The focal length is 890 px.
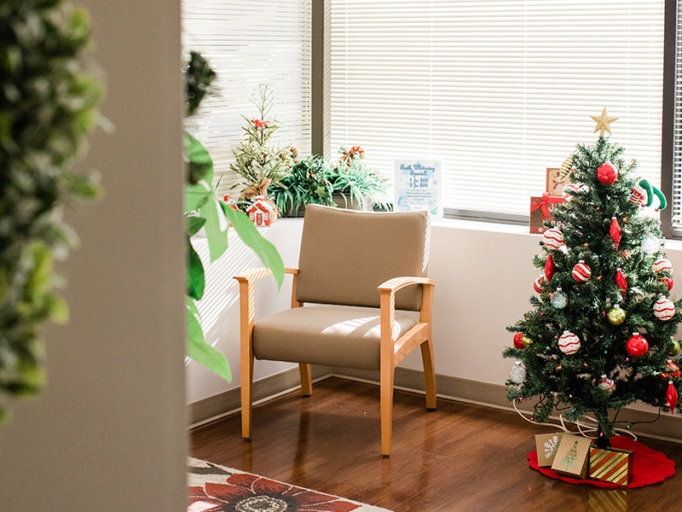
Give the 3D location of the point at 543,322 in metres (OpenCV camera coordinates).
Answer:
(0.84, 0.28, 3.68)

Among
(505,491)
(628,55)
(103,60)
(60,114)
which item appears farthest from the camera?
(628,55)

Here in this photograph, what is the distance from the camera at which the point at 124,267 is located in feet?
2.11

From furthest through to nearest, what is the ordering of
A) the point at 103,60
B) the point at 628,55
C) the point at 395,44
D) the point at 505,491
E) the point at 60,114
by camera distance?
1. the point at 395,44
2. the point at 628,55
3. the point at 505,491
4. the point at 103,60
5. the point at 60,114

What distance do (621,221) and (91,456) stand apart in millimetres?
3253

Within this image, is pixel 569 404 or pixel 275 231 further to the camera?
pixel 275 231

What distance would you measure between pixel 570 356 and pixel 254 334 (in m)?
1.40

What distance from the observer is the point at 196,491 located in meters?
3.47

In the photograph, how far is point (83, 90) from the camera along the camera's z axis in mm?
411

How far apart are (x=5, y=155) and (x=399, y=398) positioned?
4.38m

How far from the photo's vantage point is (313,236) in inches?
175

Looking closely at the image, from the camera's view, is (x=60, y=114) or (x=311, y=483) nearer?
(x=60, y=114)

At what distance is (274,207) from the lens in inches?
183

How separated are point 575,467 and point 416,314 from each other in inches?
57.0

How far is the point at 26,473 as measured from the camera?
604 millimetres

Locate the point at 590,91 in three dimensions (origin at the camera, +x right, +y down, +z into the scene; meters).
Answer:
(1.20, -0.79, 4.29)

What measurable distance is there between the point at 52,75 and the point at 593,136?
13.7ft

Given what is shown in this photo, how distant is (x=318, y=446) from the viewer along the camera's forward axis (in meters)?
3.96

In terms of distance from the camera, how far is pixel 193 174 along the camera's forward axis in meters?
0.89

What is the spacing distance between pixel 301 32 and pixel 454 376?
212cm

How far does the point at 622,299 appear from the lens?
3.56 metres

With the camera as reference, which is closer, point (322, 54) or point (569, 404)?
point (569, 404)

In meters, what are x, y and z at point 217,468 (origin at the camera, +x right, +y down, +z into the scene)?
(-0.51, 0.88, 3.70)
